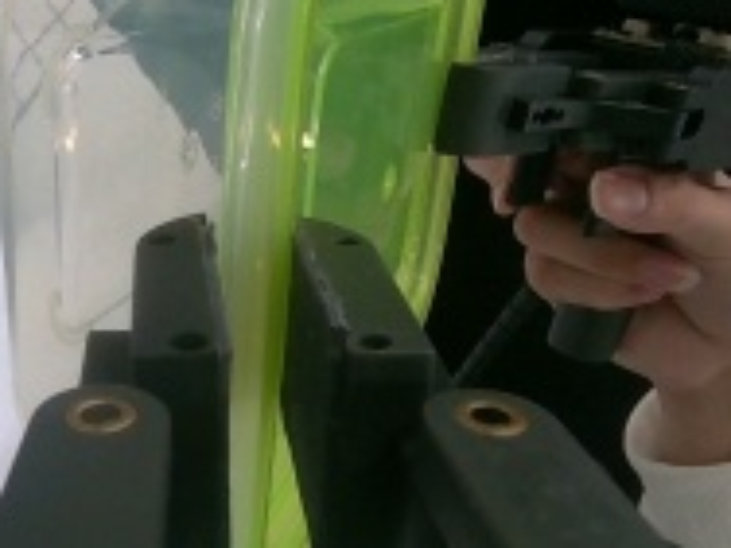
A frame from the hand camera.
### The spot at [460, 114] — depth?
Approximately 23.2 cm.

### Of the spot at [351, 36] and the spot at [165, 305], which is a longer way from the camera?
The spot at [351, 36].

### How far apart, point to point, are the spot at [670, 522] and the spot at [670, 13]?
Approximately 20.5 cm.

### I need the actual distance from the spot at [351, 36] to the spot at [534, 130], not the on-screen one.
Approximately 7.4 cm.

